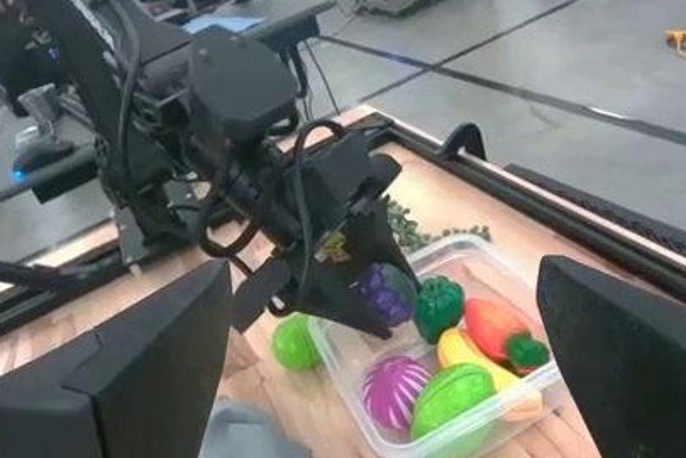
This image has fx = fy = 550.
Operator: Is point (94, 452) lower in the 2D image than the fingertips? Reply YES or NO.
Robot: YES
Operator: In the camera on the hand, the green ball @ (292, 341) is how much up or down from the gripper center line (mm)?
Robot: down by 249 millimeters
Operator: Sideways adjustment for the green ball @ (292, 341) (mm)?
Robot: left by 49 millimeters
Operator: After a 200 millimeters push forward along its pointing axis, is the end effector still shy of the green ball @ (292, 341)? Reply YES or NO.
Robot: YES
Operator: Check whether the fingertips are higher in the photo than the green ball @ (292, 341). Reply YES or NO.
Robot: YES
